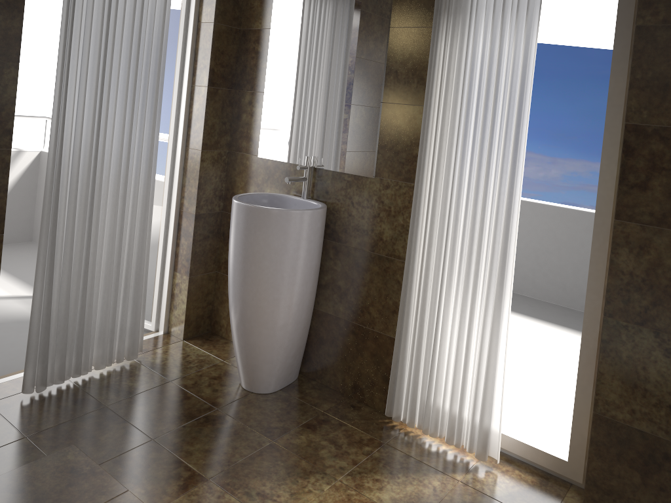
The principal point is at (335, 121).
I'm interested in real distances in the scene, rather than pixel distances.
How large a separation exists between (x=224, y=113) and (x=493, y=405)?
200 centimetres

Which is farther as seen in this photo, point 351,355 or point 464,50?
point 351,355

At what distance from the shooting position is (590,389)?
219cm

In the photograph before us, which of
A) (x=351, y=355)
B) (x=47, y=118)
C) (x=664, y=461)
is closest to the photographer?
(x=664, y=461)

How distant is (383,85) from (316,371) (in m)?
1.47

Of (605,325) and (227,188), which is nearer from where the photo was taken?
(605,325)

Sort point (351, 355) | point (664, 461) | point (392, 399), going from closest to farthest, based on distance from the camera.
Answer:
point (664, 461)
point (392, 399)
point (351, 355)

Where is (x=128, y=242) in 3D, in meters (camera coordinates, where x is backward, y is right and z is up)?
(-2.79, -1.02, -0.60)

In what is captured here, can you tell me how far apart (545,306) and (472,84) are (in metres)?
2.93

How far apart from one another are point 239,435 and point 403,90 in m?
1.63

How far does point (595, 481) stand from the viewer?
2.07 metres

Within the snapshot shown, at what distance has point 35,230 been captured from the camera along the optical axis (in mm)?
4884

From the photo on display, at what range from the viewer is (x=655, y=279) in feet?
6.51

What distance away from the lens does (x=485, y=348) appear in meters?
2.31

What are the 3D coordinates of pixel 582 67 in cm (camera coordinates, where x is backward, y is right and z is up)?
(-1635, 712, 155)

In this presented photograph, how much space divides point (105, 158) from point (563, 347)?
10.1 ft

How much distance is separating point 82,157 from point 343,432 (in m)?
1.67

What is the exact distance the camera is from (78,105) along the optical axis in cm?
251

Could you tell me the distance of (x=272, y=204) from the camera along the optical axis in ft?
9.66

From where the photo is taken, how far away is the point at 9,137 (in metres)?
2.34

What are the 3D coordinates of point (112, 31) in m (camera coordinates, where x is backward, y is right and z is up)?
(-2.61, -1.03, 0.42)

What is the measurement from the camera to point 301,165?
2.98 m
